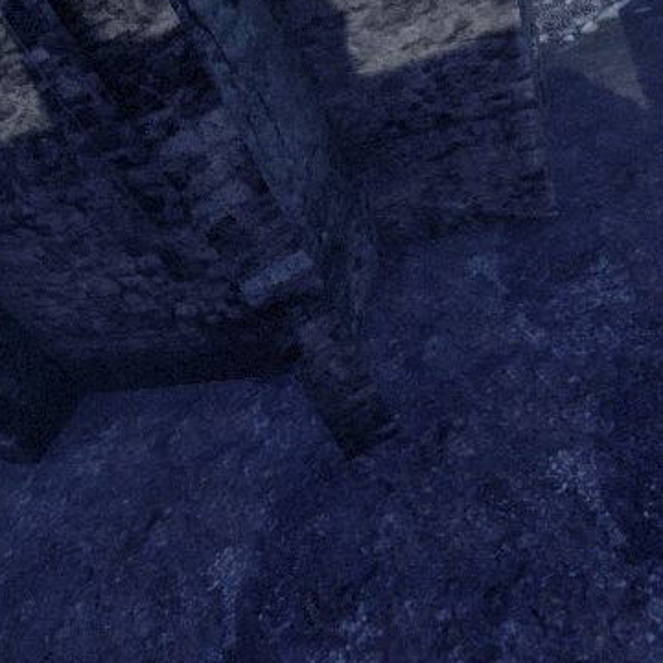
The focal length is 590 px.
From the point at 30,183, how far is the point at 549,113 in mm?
7687

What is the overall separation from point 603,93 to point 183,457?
8.93m

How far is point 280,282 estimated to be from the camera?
187 inches

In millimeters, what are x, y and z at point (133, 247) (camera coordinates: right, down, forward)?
(-2183, -945, 6666)

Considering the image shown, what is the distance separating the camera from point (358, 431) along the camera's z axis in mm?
5947

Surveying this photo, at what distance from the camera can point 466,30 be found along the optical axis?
6428mm

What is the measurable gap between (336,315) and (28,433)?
536cm

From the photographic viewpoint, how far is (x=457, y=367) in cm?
649

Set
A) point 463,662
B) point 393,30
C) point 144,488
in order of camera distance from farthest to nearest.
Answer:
1. point 144,488
2. point 393,30
3. point 463,662

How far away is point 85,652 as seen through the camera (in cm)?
575

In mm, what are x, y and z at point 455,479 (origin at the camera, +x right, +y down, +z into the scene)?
(1171, 1368, 5467)

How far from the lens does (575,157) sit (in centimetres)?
865

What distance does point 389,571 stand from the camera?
5.08 metres

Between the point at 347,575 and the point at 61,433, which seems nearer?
the point at 347,575

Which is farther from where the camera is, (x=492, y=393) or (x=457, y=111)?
(x=457, y=111)

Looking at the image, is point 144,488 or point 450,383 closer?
point 450,383

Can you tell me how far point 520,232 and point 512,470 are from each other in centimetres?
373

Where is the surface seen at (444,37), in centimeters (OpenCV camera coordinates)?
(131, -335, 654)

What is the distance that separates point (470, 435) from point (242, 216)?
3.05 m

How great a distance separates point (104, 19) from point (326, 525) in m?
4.49

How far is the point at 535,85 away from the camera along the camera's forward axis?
6.95 m

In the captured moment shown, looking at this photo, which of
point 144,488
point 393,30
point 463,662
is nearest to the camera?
point 463,662

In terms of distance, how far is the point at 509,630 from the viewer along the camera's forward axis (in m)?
4.36
